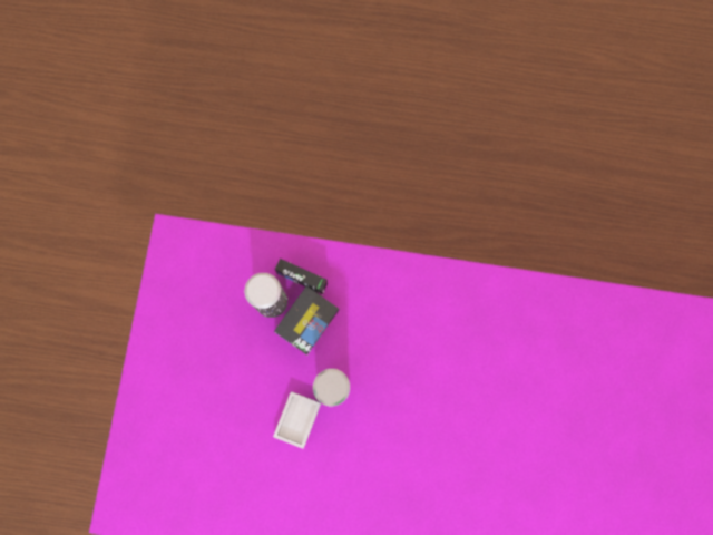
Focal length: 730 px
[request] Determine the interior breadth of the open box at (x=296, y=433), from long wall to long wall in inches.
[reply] 1.6 in
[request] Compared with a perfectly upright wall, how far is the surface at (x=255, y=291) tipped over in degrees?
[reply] 90°
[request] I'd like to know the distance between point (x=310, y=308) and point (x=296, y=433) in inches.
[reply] 7.9 in
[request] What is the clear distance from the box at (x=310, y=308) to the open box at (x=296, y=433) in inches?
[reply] 2.5 in
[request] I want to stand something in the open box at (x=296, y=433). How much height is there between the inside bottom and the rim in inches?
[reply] 0.6 in
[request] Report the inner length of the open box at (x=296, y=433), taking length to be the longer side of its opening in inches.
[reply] 2.6 in
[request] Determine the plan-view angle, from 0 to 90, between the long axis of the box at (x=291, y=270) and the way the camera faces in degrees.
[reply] 69°
